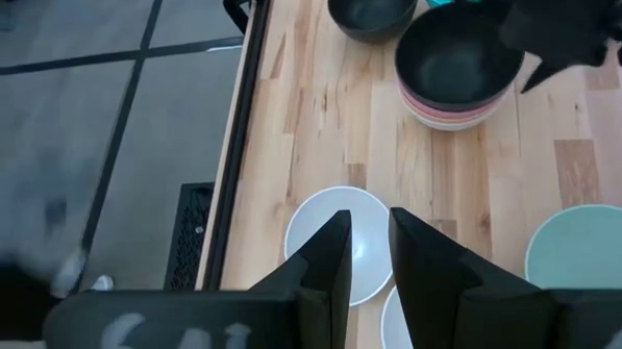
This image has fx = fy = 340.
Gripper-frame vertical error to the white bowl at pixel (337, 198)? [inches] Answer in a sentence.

The TCP, moving up or down in gripper coordinates to center on the white bowl at pixel (337, 198), needs to go 5.7 in down.

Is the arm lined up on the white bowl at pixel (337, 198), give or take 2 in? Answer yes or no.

no

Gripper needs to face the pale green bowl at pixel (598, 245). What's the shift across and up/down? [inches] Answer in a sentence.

The planar move that aligns the end effector with the pale green bowl at pixel (598, 245) is 11.3 in right and 6.3 in down.

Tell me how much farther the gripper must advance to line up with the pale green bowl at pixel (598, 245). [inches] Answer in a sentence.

The forward distance from the fingertips along the approach axis to the pale green bowl at pixel (598, 245) is 9.0 in.

